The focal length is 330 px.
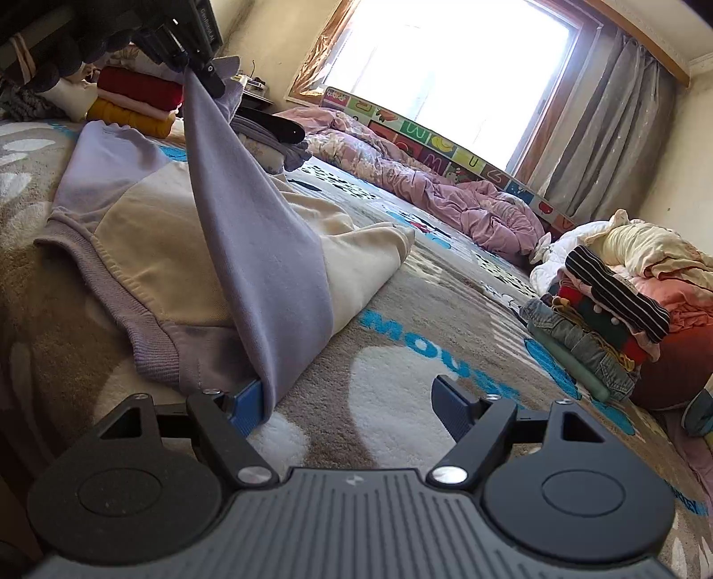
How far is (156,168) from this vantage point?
30.0cm

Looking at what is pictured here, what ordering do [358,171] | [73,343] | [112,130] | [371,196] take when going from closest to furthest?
[73,343] < [112,130] < [371,196] < [358,171]

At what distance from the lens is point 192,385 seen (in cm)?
12.7

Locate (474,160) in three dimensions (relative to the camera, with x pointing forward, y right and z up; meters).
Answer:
(1.676, 0.694, 0.798)

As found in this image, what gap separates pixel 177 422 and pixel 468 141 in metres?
2.108

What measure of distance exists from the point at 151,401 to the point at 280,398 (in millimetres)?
72

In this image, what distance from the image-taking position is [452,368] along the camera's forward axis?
24.4 centimetres

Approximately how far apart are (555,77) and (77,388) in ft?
8.037

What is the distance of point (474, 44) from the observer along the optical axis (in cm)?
151.6

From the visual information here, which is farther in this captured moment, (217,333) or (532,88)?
(532,88)

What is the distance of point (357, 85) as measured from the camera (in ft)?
5.771

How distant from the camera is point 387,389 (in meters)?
0.189

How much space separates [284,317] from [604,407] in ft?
1.432

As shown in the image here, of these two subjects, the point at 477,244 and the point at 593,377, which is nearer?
the point at 593,377

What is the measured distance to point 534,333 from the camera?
18.71 inches

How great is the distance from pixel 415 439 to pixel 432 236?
75.4 centimetres

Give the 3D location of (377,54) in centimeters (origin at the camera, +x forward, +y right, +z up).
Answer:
(166.8, 15.9, 155.4)

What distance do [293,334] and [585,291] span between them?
446mm

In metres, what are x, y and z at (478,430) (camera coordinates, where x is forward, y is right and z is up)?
(0.075, 0.032, -0.032)

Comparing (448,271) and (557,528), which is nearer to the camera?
(557,528)

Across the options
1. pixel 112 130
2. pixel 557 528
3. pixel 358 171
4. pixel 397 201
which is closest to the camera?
pixel 557 528

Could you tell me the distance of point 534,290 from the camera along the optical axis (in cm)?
100.9

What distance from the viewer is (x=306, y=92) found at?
1.794 m
